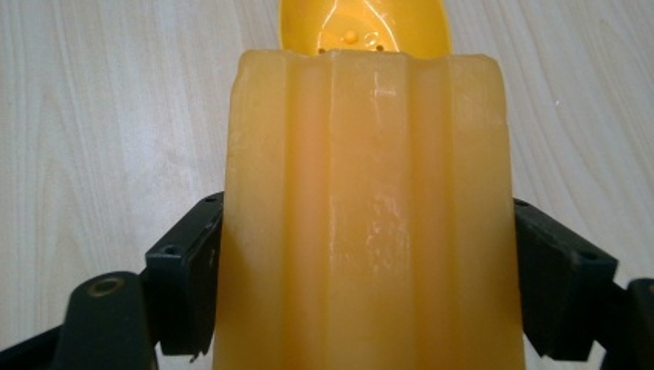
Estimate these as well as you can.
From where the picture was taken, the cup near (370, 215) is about 2.9 inches away.
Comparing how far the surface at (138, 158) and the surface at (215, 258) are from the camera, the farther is the surface at (138, 158).
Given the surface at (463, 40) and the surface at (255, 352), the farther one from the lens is the surface at (463, 40).
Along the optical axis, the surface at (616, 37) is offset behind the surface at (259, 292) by 5.9 inches.
